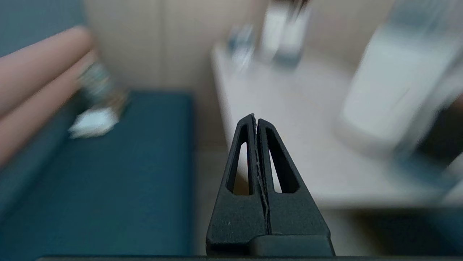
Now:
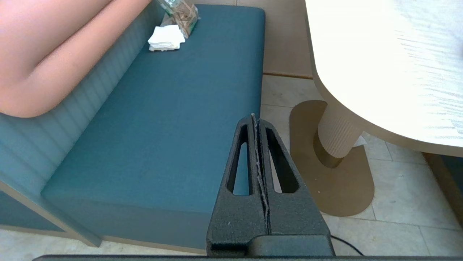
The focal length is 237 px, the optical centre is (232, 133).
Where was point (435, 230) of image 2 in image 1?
out of view
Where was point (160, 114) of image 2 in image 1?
[86, 204]
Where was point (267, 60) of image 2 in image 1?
[197, 134]
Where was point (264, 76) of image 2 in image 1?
[196, 148]
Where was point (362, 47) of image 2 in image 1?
hidden
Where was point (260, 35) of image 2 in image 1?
[188, 115]
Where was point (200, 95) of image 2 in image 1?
[131, 178]
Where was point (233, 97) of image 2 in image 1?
[166, 176]
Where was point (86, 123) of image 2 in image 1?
out of view
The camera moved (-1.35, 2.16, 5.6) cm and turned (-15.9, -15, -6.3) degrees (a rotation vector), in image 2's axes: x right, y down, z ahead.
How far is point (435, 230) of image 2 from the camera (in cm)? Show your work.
In image 1: out of view, so can't triangulate
Depth ≈ 102.0 cm
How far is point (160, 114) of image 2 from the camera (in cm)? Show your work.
In image 1: (86, 204)
Lens distortion: small
Corrected for the turn = (86, 204) rotated by (15.9, 15, 6.3) degrees = (162, 121)
Shift in y = 121 - 114 = 7 px, too small to triangulate
Depth ≈ 73.2 cm
